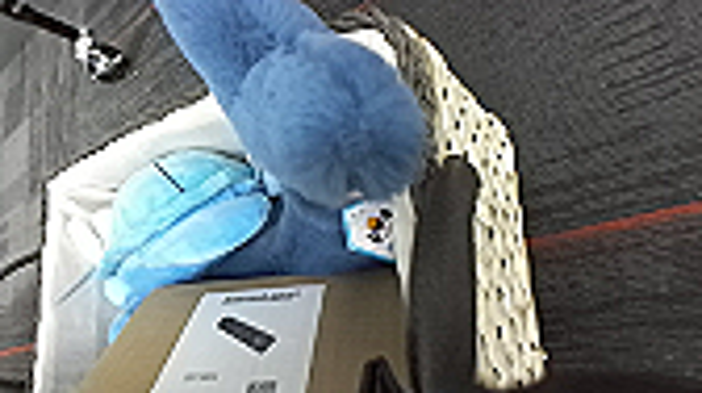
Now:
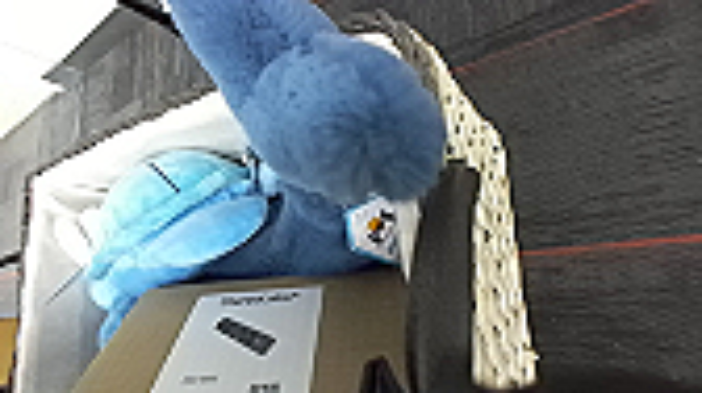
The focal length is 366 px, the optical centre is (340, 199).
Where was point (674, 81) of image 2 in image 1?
out of view
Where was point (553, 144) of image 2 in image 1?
[481, 88]
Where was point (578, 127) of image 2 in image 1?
[514, 58]
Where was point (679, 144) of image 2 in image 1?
[668, 55]
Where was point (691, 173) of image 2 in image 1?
[696, 97]
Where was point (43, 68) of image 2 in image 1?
out of view
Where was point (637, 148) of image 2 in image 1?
[603, 73]
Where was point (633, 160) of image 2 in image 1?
[600, 93]
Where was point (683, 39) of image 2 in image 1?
out of view
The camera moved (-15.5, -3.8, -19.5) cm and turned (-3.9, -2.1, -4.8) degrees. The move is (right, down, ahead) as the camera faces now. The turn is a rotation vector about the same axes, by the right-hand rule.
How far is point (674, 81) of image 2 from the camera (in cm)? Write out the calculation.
Match in image 1: out of view, so can't triangulate
Estimated depth: about 46.7 cm
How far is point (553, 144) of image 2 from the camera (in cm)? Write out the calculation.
Match in image 1: (481, 88)
Lens distortion: small
With the camera's turn undone = (481, 88) rotated by (3.9, 2.1, 4.8) degrees = (510, 72)
Shift in y = 72 - 144 = -72 px
Pixels from centre = 72 - 199 = -127 px
Depth = (focal length * move down - pixels from centre * move ahead) / shift = (366 * (-3.8) - (-127) * (-19.5)) / (-72) = (-1390.8 - 2476.5) / (-72) = -3867.3 / (-72) = 53.7 cm
